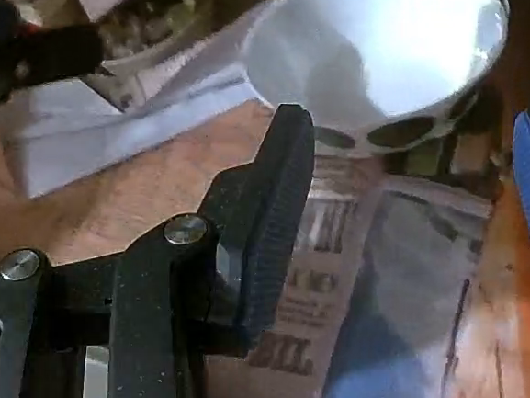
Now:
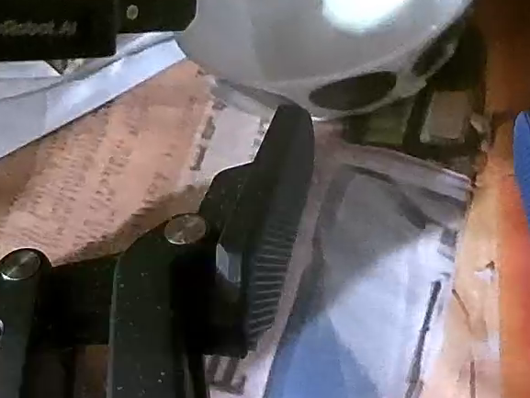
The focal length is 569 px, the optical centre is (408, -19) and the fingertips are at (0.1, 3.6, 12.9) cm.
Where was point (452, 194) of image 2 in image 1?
[477, 213]
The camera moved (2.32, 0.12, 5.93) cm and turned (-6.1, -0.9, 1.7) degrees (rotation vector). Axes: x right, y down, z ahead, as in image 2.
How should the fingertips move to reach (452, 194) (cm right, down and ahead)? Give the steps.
In image 1: (477, 213)
Lens distortion: too large to triangulate
Depth ~ 20.3 cm
Right of the camera ~ 1.6 cm
Down from the camera ~ 8.0 cm
Offset = (right, down, depth) - fingertips = (1.6, 8.0, 20.3) - (0.1, 3.6, 12.9) = (1.5, 4.4, 7.4) cm
Between the fingers? no
